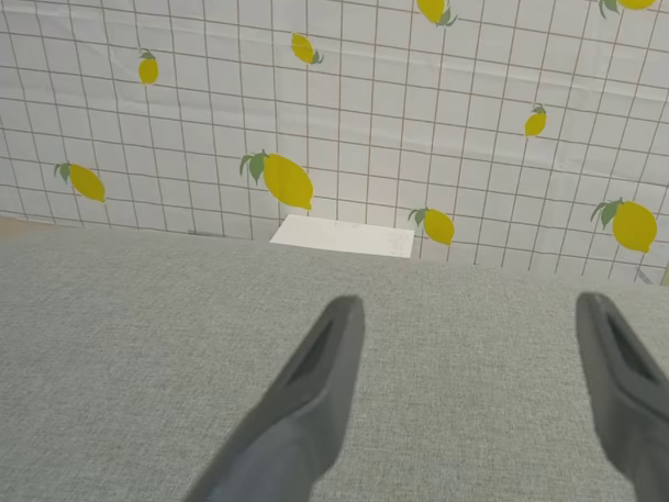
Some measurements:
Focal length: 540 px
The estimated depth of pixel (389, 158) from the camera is 0.840 m.
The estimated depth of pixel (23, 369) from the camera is 0.298 m.
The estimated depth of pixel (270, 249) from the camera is 0.413 m.
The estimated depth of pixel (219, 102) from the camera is 0.856 m.
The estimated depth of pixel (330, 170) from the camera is 0.870 m.
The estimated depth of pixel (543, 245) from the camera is 0.850 m.
